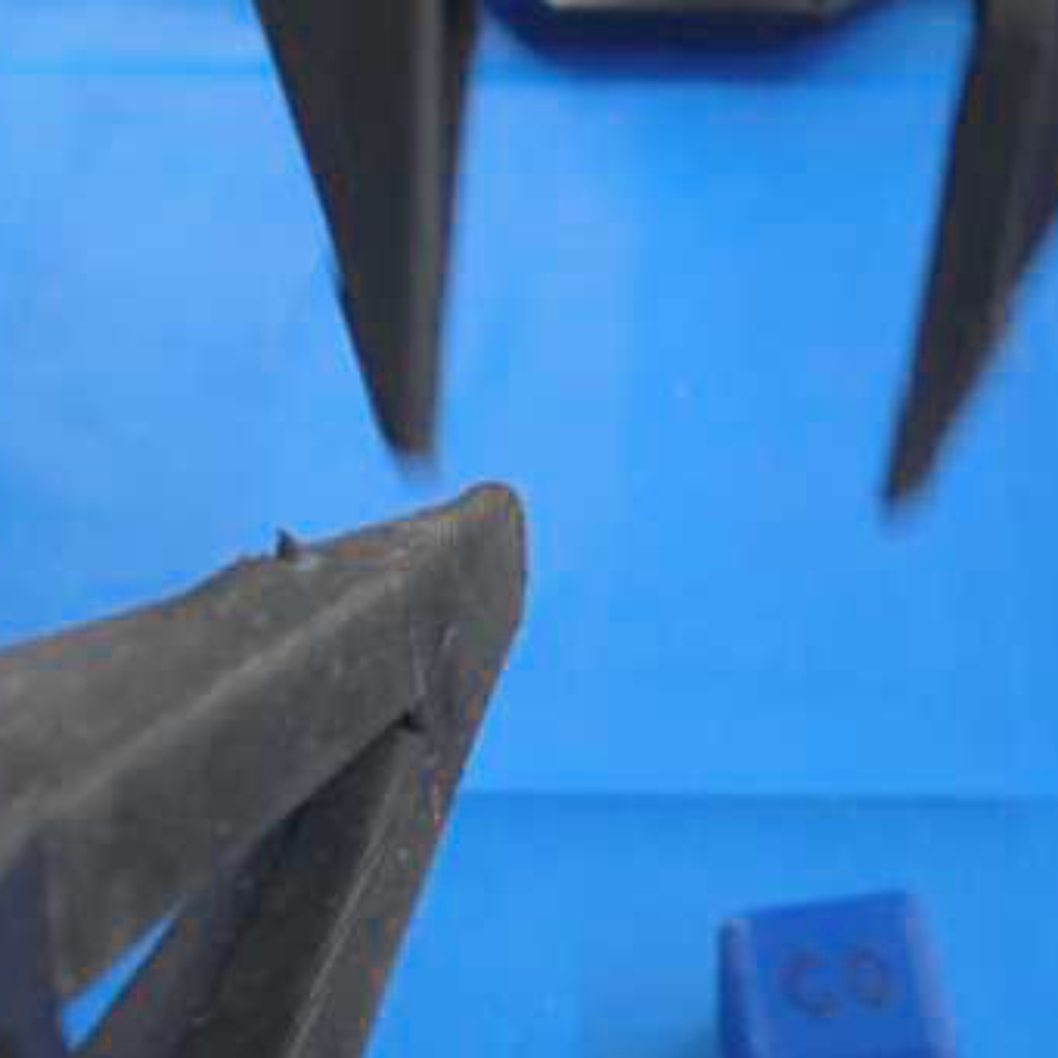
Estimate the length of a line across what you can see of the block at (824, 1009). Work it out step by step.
True size ~ 3.9 cm
Opposite edges: (721, 1009), (941, 1009)
Apparent size = 941 - 721 = 220 px
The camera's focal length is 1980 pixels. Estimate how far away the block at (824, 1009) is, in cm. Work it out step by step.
Depth = focal length * true size / apparent size = 1980 * 3.9 / 220 = 35.1 cm
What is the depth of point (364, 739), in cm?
13.1
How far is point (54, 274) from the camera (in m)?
0.550
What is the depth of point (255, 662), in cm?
11.5
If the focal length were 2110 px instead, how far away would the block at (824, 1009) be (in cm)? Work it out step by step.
Depth = focal length * true size / apparent size = 2110 * 3.9 / 220 = 37.4 cm
